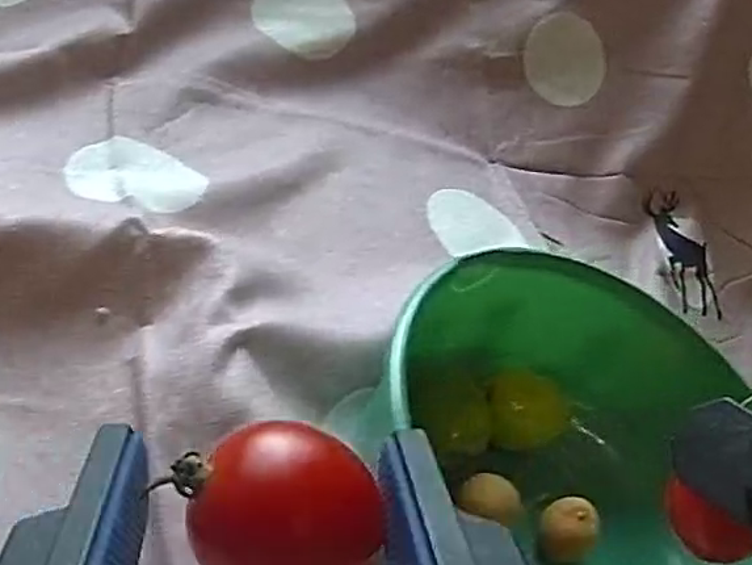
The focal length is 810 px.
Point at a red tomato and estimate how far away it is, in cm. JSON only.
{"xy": [286, 511], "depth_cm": 10.4}
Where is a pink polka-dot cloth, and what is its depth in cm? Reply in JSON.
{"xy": [34, 75], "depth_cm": 38.1}
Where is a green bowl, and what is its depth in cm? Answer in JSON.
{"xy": [546, 298], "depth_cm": 33.1}
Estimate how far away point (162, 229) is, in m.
0.312
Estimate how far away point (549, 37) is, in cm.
54.4
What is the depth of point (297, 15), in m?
0.496
